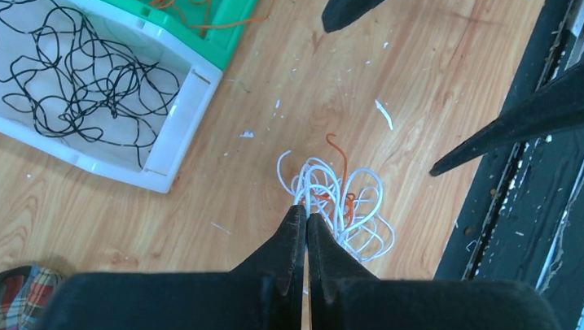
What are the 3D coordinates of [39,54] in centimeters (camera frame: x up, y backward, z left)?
(9.7, -31.7, 22.0)

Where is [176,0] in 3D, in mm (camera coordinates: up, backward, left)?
(160, -349, 112)

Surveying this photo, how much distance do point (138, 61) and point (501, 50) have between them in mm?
363

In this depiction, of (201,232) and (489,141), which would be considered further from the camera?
(201,232)

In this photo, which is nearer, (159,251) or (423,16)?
(159,251)

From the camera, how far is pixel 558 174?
0.35 metres

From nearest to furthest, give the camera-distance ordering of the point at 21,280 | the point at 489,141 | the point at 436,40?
1. the point at 489,141
2. the point at 21,280
3. the point at 436,40

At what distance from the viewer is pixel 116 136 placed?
0.33 meters

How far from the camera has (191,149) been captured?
0.34 meters

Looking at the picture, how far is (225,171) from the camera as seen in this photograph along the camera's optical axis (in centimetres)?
34.3

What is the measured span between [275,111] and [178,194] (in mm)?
123

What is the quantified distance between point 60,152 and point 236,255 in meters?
0.17

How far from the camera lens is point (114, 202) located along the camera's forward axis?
339 millimetres

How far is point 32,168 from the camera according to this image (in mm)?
339

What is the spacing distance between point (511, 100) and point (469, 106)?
4.7cm

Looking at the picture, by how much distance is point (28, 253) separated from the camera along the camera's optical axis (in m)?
0.33

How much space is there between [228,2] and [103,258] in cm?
26.1

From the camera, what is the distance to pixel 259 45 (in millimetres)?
353

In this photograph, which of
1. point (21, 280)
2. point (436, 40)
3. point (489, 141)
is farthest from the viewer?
point (436, 40)

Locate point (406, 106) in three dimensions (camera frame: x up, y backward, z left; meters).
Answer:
(0.060, -0.352, -0.116)

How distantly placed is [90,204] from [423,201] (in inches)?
12.70

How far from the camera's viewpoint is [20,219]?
335 millimetres

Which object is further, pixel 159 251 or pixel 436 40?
pixel 436 40
